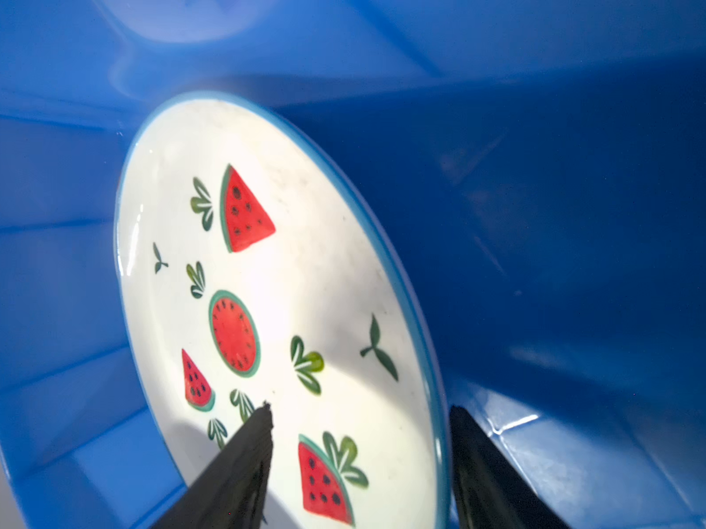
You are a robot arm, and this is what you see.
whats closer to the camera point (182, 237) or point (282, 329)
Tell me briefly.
Point (282, 329), by the look of it.
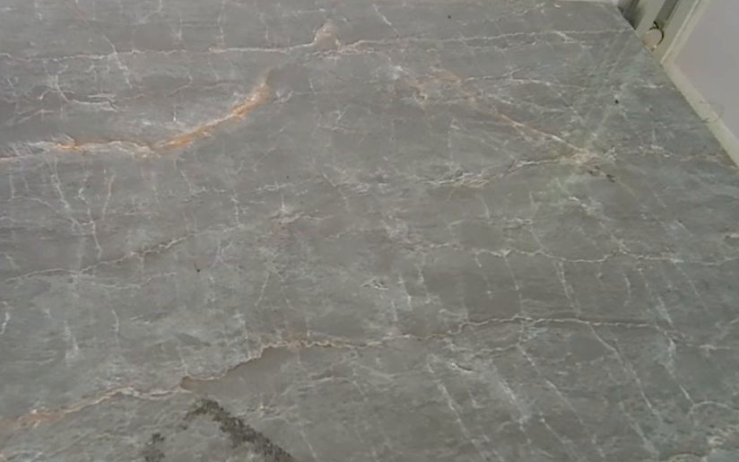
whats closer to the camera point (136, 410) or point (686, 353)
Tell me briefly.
Point (136, 410), by the look of it.
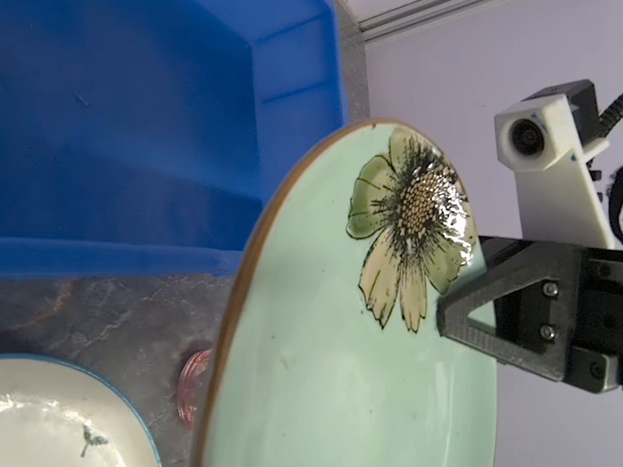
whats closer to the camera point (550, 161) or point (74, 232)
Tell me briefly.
Point (550, 161), by the look of it.
